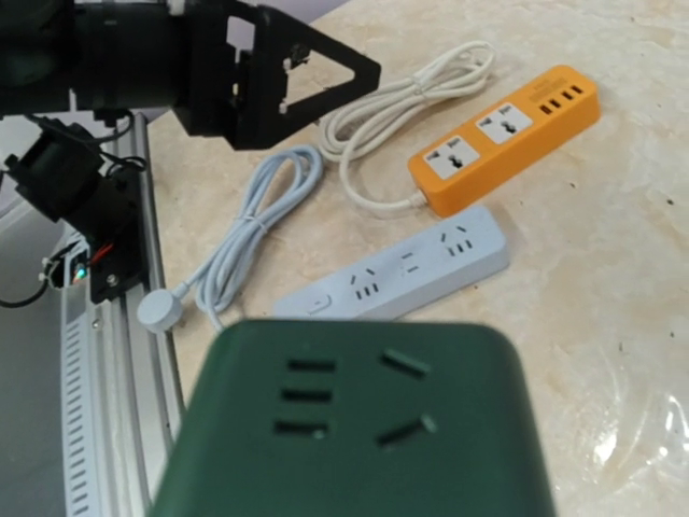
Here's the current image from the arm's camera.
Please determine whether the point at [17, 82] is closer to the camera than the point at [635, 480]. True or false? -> True
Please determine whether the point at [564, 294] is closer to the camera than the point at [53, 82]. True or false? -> False
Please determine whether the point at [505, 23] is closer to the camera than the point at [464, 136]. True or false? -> False
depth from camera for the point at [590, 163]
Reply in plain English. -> The picture puts the point at [590, 163] at a depth of 39.2 centimetres.
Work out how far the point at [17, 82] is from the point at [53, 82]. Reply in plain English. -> A string stretched from the point at [17, 82] to the point at [53, 82] would measure 2.7 centimetres.
